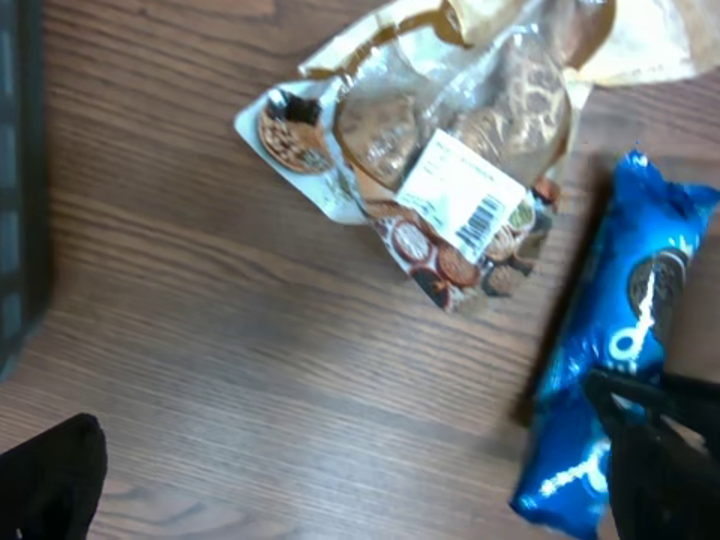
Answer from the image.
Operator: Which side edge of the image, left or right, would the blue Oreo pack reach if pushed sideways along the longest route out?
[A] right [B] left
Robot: B
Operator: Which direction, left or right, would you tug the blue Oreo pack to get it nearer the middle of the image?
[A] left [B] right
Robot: A
